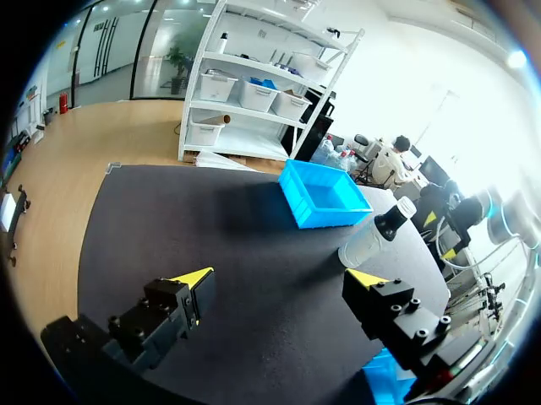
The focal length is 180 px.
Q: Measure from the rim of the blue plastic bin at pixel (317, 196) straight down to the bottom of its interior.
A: Approximately 0.066 metres.
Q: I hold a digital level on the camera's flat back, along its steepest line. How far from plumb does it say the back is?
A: Approximately 42°.
